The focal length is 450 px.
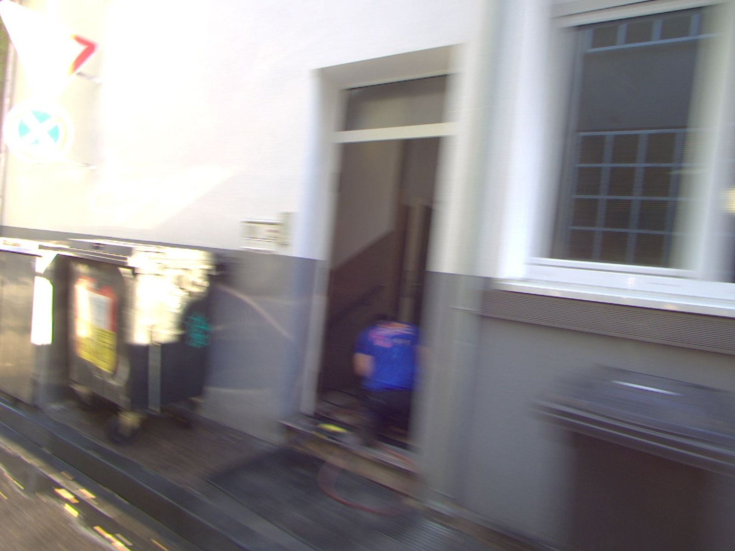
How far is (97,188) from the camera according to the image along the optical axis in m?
4.99

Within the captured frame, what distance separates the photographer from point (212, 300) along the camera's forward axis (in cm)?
354

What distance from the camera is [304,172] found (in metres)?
3.41

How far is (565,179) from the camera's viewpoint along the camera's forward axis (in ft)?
8.60

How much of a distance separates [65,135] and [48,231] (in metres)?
1.42

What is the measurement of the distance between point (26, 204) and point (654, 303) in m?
6.88

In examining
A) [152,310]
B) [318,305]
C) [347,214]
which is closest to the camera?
[152,310]

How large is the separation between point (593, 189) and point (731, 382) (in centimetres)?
115

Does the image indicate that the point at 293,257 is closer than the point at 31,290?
Yes

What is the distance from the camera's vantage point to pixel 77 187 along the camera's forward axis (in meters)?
5.22

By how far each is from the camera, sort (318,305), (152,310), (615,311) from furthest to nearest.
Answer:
(318,305), (152,310), (615,311)

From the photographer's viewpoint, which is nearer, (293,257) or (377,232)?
(293,257)

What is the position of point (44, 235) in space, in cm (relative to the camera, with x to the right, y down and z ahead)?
(-382, -45, 557)

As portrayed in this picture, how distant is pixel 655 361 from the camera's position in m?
2.07

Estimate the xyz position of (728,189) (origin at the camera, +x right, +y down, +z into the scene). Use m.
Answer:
(1.79, -0.41, 2.18)

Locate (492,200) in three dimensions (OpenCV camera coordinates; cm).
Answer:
(72, -42, 259)

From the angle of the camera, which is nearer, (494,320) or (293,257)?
(494,320)

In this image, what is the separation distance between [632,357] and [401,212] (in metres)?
3.08

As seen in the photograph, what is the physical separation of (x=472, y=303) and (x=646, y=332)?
87cm

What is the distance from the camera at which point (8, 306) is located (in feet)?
12.8

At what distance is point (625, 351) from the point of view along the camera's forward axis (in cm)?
215

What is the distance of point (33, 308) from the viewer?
3772 mm

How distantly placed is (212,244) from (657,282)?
3275mm
